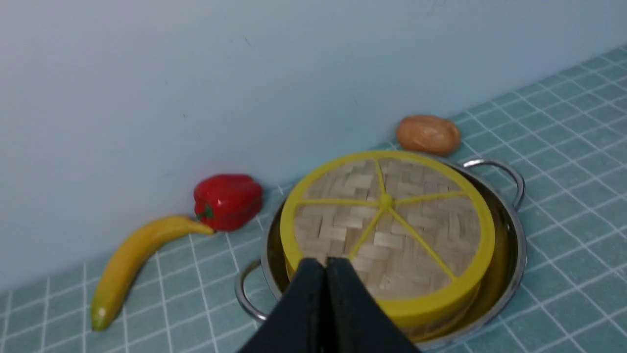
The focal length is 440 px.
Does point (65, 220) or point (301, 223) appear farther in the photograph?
point (65, 220)

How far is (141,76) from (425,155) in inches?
13.20

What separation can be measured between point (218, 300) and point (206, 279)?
38 mm

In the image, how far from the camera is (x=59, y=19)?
0.423 m

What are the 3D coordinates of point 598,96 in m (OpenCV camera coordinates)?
(0.428, -0.129, 0.672)

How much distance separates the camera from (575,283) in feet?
1.527

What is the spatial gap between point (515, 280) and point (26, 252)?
22.72 inches

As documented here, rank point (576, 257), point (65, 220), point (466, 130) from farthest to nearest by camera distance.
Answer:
1. point (466, 130)
2. point (65, 220)
3. point (576, 257)

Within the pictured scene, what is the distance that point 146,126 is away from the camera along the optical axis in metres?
0.527

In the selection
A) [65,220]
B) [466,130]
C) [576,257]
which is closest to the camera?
[576,257]

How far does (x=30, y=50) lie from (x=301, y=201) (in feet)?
0.998

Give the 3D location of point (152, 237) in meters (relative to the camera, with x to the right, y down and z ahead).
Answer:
(-0.215, 0.073, 0.584)

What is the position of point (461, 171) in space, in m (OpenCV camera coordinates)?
(0.174, -0.012, 0.530)

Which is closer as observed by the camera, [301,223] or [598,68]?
[301,223]

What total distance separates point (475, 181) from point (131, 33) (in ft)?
1.350

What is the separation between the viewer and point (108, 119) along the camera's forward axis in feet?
1.651

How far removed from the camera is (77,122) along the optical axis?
0.491m

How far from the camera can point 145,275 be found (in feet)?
1.869

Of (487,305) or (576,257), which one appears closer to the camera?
(487,305)

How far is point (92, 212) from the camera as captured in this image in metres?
0.571

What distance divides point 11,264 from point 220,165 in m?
0.291

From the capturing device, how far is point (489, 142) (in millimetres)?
640

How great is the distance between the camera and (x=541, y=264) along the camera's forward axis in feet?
1.603
